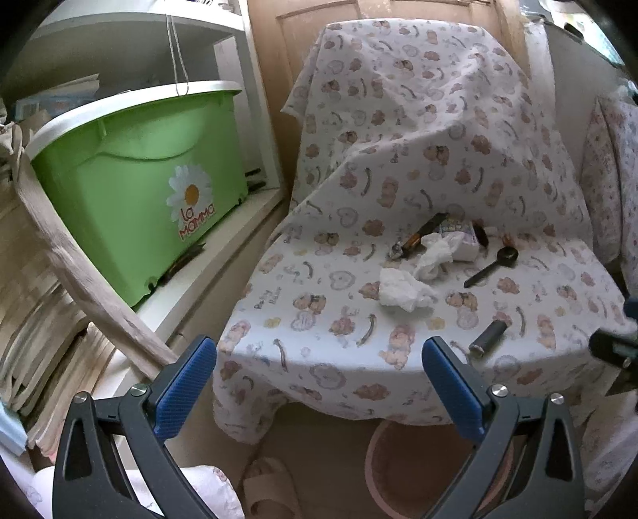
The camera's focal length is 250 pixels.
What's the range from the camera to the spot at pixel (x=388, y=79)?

Approx. 33.9 cm.

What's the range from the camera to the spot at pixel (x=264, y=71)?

Approx. 52.7 cm.

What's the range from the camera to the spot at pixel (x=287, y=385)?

Approx. 23.8 cm.

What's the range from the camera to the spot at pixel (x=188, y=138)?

Approx. 31.3 cm.

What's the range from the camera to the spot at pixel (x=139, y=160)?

Approx. 23.5 cm.

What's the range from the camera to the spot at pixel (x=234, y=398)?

Approx. 27.5 cm.

